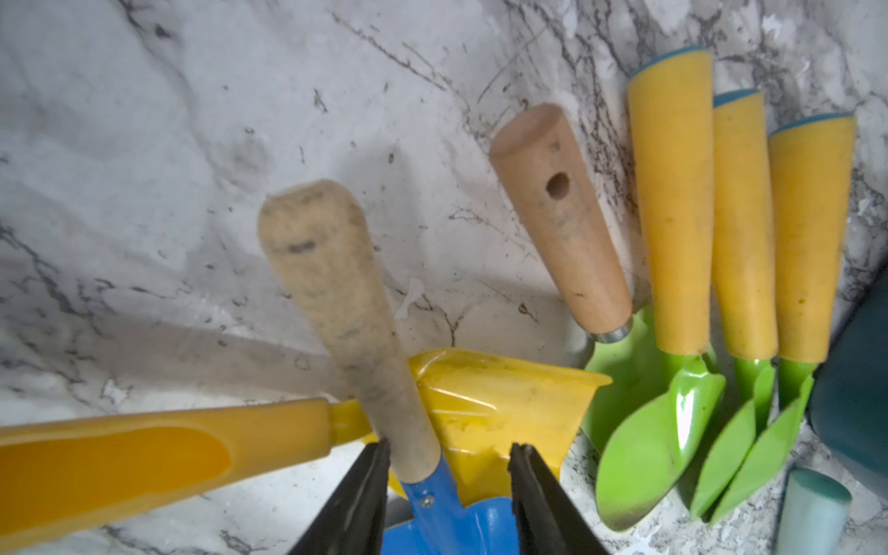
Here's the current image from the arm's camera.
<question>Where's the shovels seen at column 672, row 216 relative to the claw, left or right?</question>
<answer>Pretty sure it's right.</answer>
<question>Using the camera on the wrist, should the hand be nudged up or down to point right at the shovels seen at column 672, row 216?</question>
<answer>Direction: up.</answer>
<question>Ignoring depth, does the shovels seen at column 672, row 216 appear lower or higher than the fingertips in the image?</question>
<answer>In the image, the shovels seen at column 672, row 216 appears higher than the fingertips.</answer>
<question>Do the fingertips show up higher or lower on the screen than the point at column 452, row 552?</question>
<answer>The fingertips are higher in the photo.</answer>
